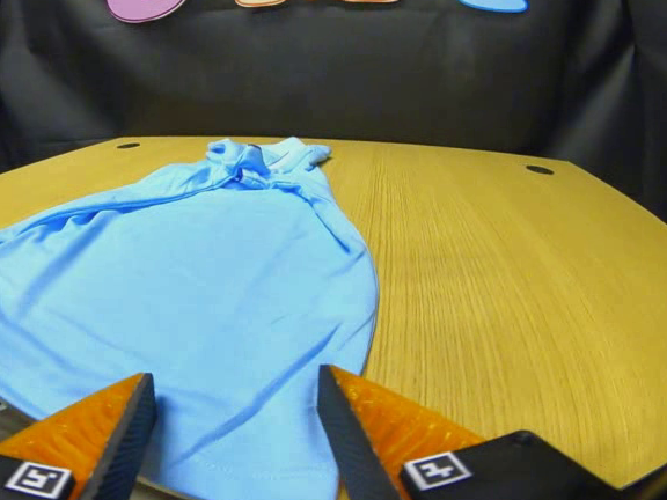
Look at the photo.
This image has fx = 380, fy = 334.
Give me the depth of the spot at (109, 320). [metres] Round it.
0.18 metres
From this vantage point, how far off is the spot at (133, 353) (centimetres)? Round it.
16 centimetres
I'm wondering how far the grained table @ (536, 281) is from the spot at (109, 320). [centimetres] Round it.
29 centimetres
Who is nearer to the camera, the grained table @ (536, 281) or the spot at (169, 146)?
the grained table @ (536, 281)
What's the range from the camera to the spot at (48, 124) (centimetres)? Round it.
72 centimetres
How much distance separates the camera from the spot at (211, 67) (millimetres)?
694 millimetres
